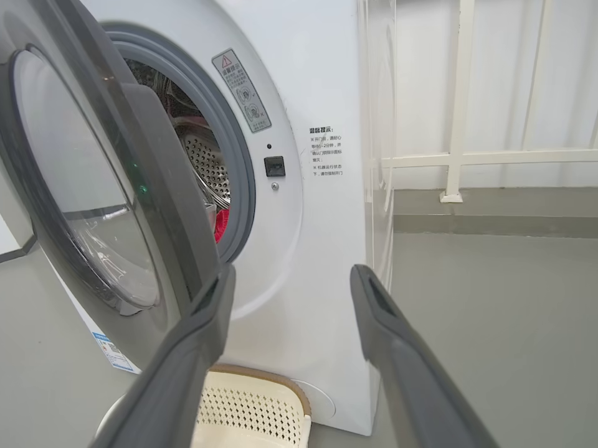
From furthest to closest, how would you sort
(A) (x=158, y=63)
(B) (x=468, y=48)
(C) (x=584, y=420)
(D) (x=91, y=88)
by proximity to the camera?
(B) (x=468, y=48) → (C) (x=584, y=420) → (A) (x=158, y=63) → (D) (x=91, y=88)

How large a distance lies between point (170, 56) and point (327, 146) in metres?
0.196

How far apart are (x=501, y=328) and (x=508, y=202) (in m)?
0.553

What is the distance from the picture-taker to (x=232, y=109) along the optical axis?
0.323 meters

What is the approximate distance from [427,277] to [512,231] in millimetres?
368

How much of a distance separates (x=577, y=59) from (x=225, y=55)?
1115mm

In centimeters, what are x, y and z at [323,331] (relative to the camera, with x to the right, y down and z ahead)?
(3.2, 14.3, 40.6)

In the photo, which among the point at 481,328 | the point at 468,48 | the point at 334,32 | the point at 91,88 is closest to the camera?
the point at 91,88

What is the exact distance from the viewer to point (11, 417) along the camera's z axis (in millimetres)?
602

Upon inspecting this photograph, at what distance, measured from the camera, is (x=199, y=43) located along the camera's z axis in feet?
0.982

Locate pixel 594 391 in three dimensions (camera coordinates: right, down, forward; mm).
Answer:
(504, 285, 516)

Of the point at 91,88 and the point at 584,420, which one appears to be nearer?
the point at 91,88

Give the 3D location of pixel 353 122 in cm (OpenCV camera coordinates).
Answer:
(4.8, -9.2, 27.6)

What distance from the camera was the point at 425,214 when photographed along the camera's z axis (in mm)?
1040

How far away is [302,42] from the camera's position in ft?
0.847

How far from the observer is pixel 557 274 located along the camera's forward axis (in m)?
0.795

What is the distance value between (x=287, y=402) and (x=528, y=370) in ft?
1.491

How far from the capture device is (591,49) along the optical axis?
87.1 centimetres

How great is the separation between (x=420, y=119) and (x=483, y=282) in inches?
22.65

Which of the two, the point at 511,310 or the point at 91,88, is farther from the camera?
the point at 511,310

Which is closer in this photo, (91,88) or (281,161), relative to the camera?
(91,88)

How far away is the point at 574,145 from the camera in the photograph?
0.985 m

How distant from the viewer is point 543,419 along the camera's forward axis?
0.488 metres
